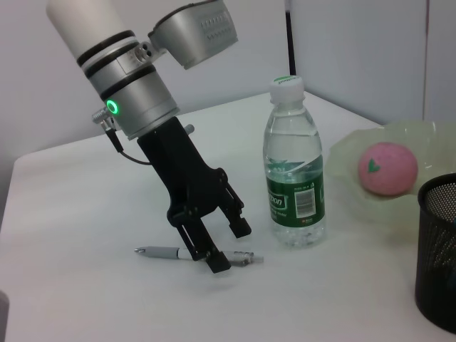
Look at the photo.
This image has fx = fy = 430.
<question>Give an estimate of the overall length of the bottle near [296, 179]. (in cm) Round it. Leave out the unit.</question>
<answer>18</answer>
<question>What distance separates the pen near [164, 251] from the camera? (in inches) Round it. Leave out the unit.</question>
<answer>19</answer>
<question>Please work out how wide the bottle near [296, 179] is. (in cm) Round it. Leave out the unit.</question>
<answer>6</answer>
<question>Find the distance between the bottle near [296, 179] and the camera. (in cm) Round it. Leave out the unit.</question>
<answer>42</answer>
